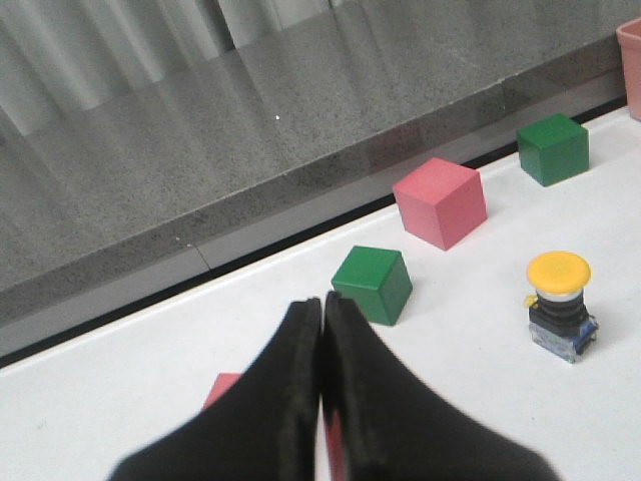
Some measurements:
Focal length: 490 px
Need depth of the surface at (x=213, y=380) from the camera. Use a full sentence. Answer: The estimated depth of the surface at (x=213, y=380) from the camera is 46.0 centimetres.
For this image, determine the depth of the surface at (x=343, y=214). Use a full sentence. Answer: The camera is separated from the surface at (x=343, y=214) by 58.5 centimetres.
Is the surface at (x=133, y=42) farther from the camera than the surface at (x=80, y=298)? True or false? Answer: true
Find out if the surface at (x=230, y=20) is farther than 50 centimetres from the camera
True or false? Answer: true
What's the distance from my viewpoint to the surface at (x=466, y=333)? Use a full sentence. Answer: The depth at the surface at (x=466, y=333) is 40.6 centimetres.
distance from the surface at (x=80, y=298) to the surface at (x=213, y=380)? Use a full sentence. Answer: The surface at (x=213, y=380) lies at a distance from the surface at (x=80, y=298) of about 21.2 centimetres.
